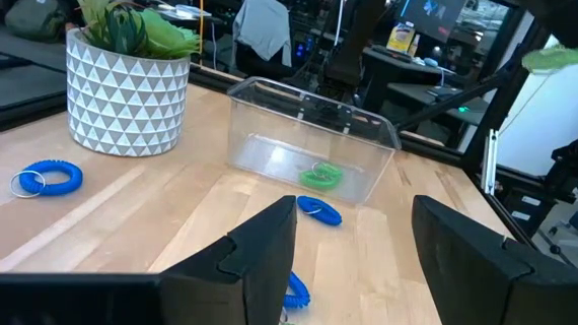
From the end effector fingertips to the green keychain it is 22.4 centimeters.
